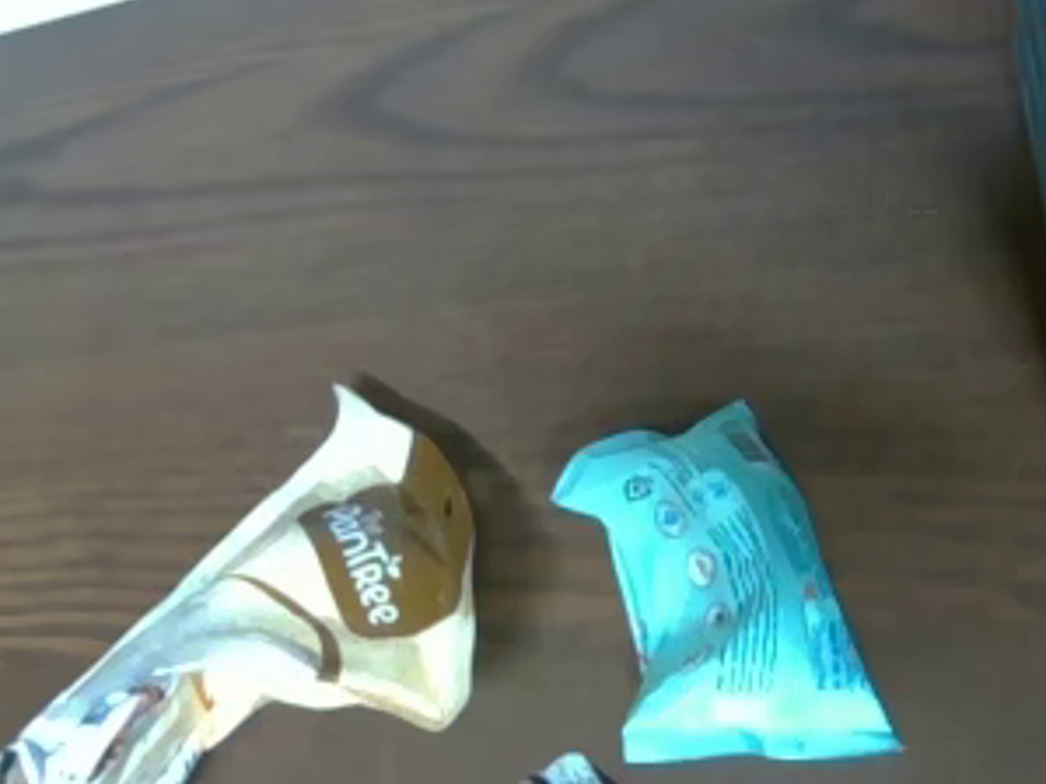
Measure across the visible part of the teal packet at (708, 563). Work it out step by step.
Real size ≈ 10.3 cm
Edge pixels: (672, 437), (764, 756)
Size in pixels = √((764 - 672)² + (756 - 437)²) = 332 px
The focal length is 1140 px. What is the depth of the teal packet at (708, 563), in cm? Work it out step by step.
Depth = focal length × real size / size in pixels = 1140 × 10.3 / 332 = 35.4 cm
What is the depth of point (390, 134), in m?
0.496
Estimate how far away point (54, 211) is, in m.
0.552
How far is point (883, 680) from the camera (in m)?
0.357
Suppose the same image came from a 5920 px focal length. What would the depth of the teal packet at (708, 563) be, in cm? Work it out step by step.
Depth = focal length × real size / size in pixels = 5920 × 10.3 / 332 = 183.7 cm
